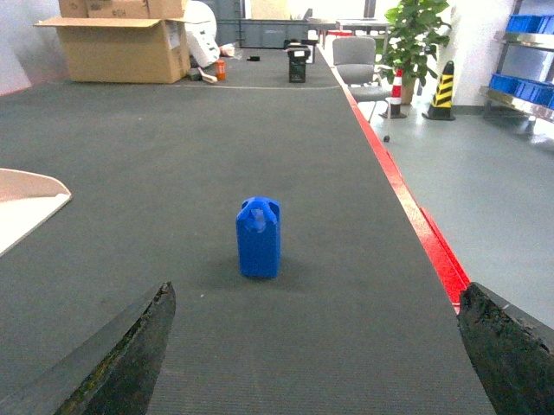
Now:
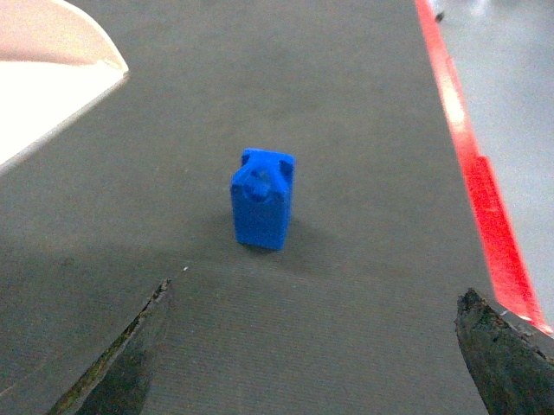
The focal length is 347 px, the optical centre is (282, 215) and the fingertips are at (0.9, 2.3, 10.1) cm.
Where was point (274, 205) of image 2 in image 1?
[269, 233]
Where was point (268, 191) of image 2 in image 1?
[263, 225]
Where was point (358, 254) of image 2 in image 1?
[337, 274]
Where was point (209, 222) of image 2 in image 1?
[218, 264]
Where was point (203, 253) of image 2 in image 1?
[215, 285]
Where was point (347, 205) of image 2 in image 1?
[324, 245]
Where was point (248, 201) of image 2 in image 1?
[249, 232]
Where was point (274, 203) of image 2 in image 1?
[269, 231]
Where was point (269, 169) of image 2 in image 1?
[263, 206]
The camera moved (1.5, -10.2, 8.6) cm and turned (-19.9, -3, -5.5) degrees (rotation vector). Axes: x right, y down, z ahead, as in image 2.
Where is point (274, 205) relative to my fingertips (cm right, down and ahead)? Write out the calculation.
Same point in image 1: (269, 233)
Lens distortion: small
Without the rotation = (269, 233) rotated by (19.9, 3, 5.5) degrees = (291, 109)
Disparity in y = 109 − 205 = -96 px
Pixels from centre = 109 − 215 = -106 px
Depth = (focal length × move down − pixels from centre × move ahead) / disparity = (347 × (-10.2) − (-106) × 8.6) / (-96) = (-3539.4 − (-911.6)) / (-96) = -2627.8 / (-96) = 27.4 cm
Right of the camera = (x − centre x) × depth / focal length = (274 − 282) × 27.4 / 347 = -0.6 cm
Down from the camera = (y − centre y) × depth / focal length = (205 − 215) × 27.4 / 347 = -0.8 cm
Offset = (right, down, depth) − fingertips = (-0.6, -0.8, 27.4) − (0.9, 2.3, 10.1) = (-1.5, -3.1, 17.3) cm
Between the fingers? no
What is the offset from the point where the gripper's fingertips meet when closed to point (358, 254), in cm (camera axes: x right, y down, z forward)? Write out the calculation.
Same point in image 1: (337, 274)
Lens distortion: small
Without the rotation = (337, 274) rotated by (19.9, 3, 5.5) degrees = (356, 158)
Disparity in y = 158 − 254 = -96 px
Pixels from centre = 158 − 215 = -57 px
Depth = (focal length × move down − pixels from centre × move ahead) / disparity = (347 × (-10.2) − (-57) × 8.6) / (-96) = (-3539.4 − (-490.2)) / (-96) = -3049.2 / (-96) = 31.8 cm
Right of the camera = (x − centre x) × depth / focal length = (358 − 282) × 31.8 / 347 = 7.0 cm
Down from the camera = (y − centre y) × depth / focal length = (254 − 215) × 31.8 / 347 = 3.6 cm
Offset = (right, down, depth) − fingertips = (7.0, 3.6, 31.8) − (0.9, 2.3, 10.1) = (6.1, 1.3, 21.7) cm
Between the fingers? no
